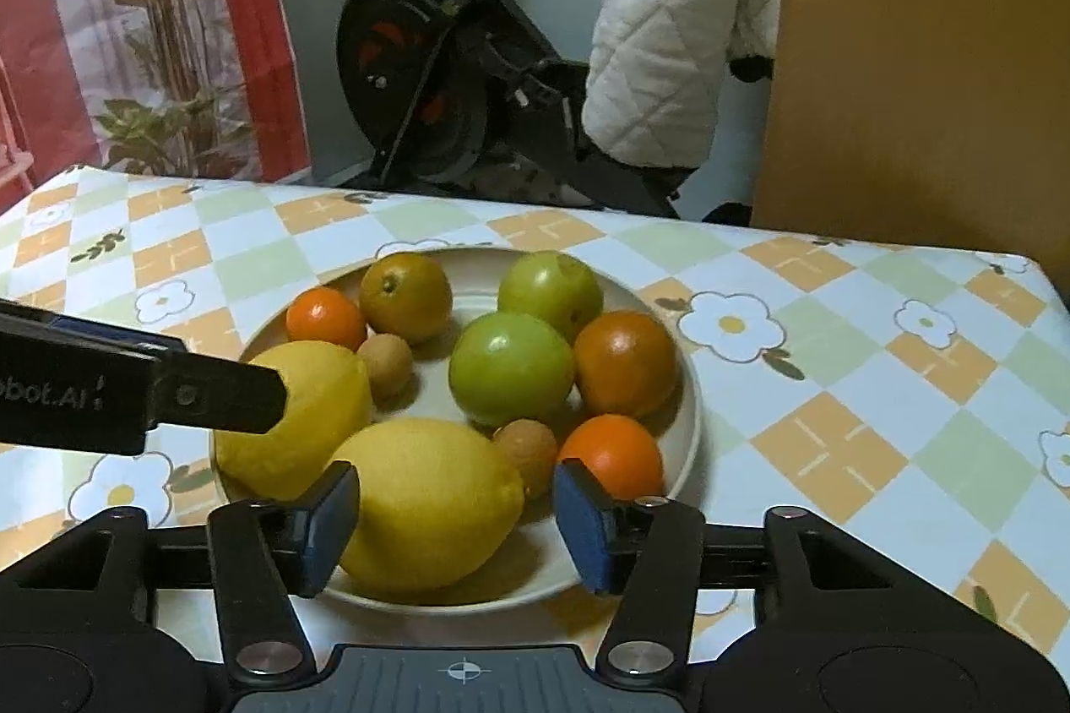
**If a gripper meant to grasp the rightmost of the dark orange at (x=318, y=316) or the green apple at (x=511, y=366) in the image slipped onto the other one, which did it end up grasping?**
the dark orange

**On which side should I place a label so it stays clear of the yellow lemon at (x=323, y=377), left or right?**
right

**Which side of the frame, right or left, would you cut away to lose the yellow lemon while keeping the green apple?**
left

**The dark orange at (x=318, y=316) lands on which side, right or left, if the image is flipped side-to-side?**
right

